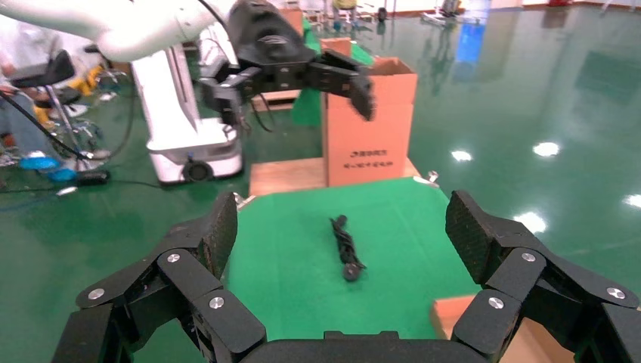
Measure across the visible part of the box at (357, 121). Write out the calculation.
Real span ~ 23.1 cm
Edges: (323, 121), (410, 121)
Apparent span = 410 - 323 = 87 px
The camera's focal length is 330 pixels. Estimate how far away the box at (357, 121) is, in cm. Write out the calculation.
Distance = focal length * real span / apparent span = 330 * 23.1 / 87 = 87.6 cm
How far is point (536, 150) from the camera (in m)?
1.102
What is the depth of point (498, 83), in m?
1.649
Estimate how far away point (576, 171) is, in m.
1.000
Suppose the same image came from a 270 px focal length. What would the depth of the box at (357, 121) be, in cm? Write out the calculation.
Distance = focal length * real span / apparent span = 270 * 23.1 / 87 = 71.7 cm
